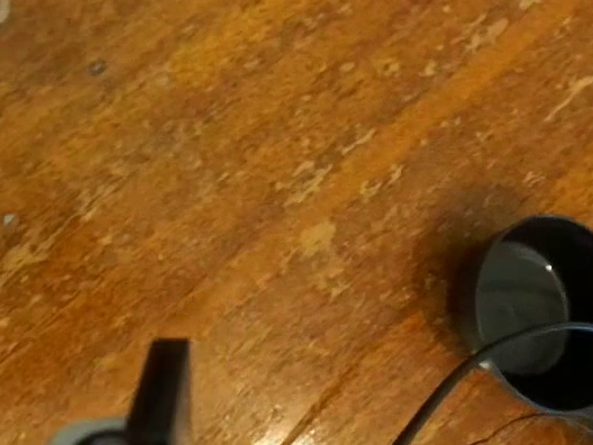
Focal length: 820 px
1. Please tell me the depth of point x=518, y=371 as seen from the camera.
40.8 centimetres.
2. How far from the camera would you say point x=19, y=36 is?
34.1 centimetres.
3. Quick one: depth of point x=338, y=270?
38.5 centimetres.
